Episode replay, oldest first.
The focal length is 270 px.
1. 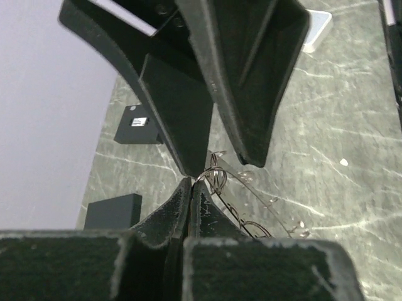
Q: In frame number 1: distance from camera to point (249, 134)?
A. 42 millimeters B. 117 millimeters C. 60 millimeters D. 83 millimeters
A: B
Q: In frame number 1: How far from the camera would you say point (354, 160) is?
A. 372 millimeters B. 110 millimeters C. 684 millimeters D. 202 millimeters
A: A
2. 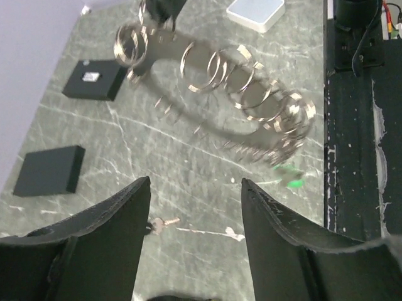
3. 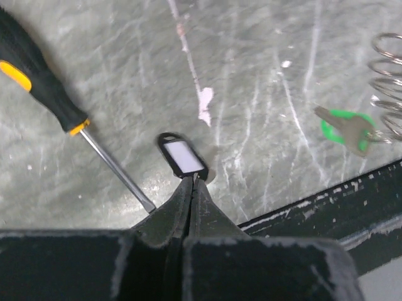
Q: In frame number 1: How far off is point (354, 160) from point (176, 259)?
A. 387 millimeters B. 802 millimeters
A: A
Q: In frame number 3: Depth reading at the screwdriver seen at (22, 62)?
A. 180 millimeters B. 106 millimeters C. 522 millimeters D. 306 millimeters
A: A
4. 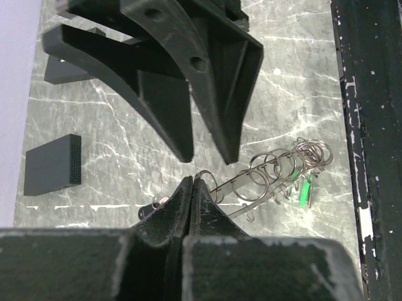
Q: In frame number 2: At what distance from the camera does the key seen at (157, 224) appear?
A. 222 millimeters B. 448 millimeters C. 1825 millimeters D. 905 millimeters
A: B
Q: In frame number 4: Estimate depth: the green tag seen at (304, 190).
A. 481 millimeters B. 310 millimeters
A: B
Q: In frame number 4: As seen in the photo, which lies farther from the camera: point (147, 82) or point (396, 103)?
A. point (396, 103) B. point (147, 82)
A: A
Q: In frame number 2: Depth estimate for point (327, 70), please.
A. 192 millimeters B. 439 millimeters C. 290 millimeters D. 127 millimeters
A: B
